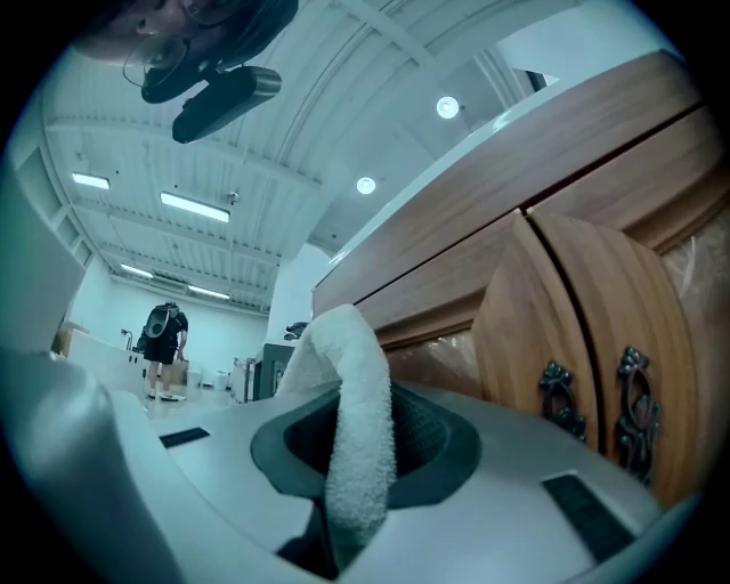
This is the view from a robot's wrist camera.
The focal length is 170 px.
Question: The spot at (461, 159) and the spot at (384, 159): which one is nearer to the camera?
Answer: The spot at (461, 159).

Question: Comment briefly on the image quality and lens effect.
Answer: Strong fisheye distortion, dark corners, bluish-green tint, slightly soft.

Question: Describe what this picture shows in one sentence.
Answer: A fisheye view from a gripper holding a white fuzzy cloth beside a wooden cabinet with dark ornate handles, with a person wearing a backpack standing farther back in a large bright room and part of another person's face with glasses at the top.

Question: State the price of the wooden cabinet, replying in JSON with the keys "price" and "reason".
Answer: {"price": null, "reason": "The price can't be told from the photo."}

